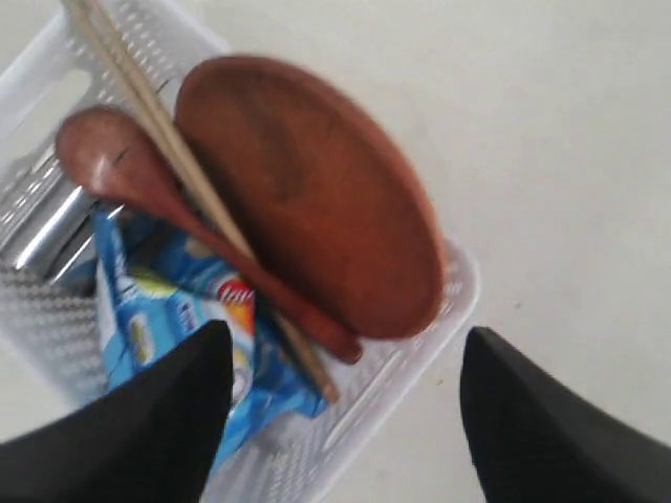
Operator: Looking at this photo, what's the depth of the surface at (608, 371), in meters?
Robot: 0.280 meters.
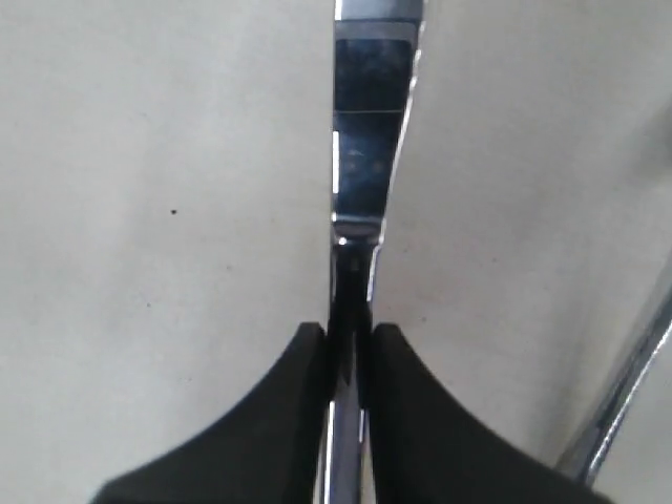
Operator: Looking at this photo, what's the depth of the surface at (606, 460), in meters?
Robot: 0.146 meters.
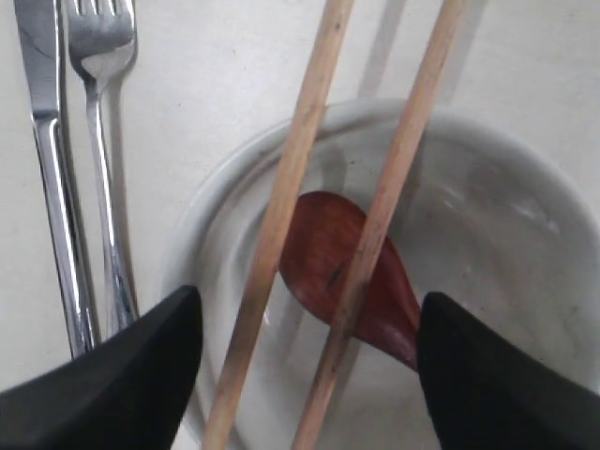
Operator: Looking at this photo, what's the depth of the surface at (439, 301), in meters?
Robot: 0.110 meters.
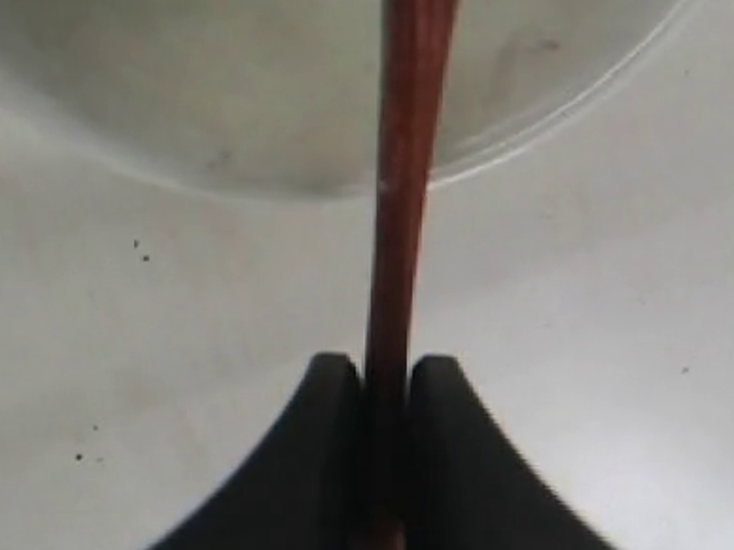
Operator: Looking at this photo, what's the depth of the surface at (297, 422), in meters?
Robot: 0.098 meters.
